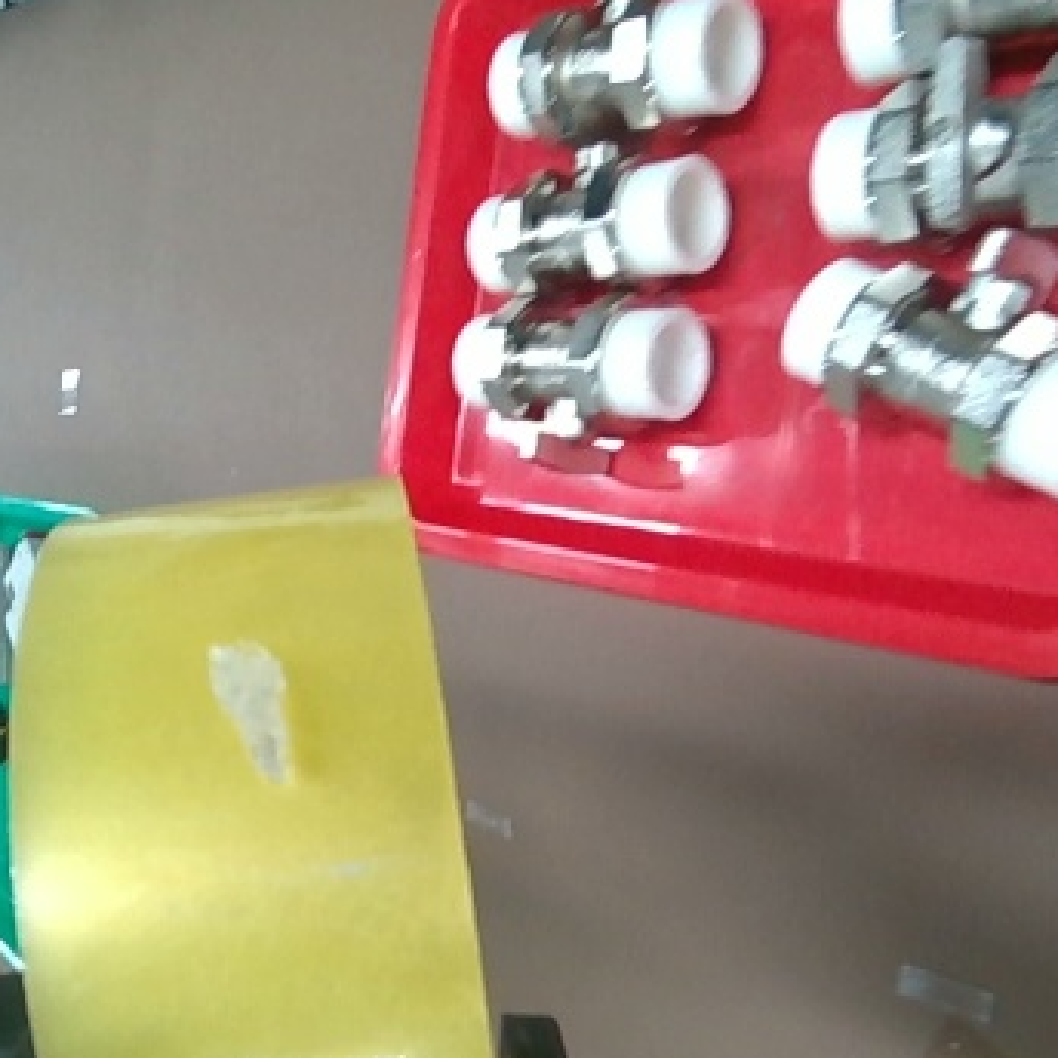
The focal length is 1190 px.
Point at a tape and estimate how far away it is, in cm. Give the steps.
Position in the image: (244, 905)
Edge pixels: (19, 916), (461, 855)
Size in pixels = √((461 − 19)² + (916 − 855)²) = 446 px
True size ≈ 4.9 cm
Depth = focal length × true size ÷ size in pixels = 1190 × 4.9 ÷ 446 = 13.1 cm
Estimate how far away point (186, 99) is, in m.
0.73
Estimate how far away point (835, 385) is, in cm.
37.5
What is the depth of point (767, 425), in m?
0.44
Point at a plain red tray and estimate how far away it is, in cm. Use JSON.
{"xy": [813, 521], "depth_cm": 42.4}
